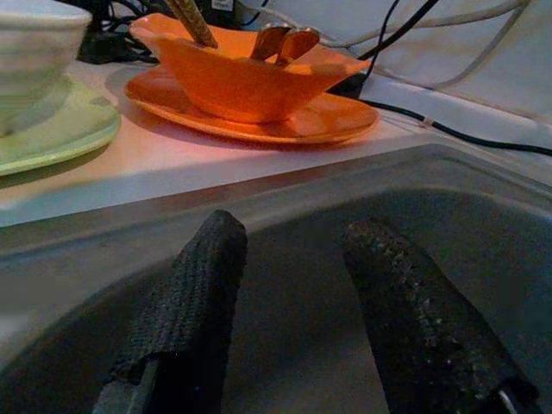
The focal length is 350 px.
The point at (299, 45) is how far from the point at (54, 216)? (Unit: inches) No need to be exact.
approximately 6 in
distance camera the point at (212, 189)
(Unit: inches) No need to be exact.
approximately 7 in
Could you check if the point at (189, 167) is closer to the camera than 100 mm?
no
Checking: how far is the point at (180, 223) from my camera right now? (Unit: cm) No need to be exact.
approximately 16 cm
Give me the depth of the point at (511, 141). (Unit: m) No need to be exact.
approximately 0.33 m
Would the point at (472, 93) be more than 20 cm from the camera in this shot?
yes
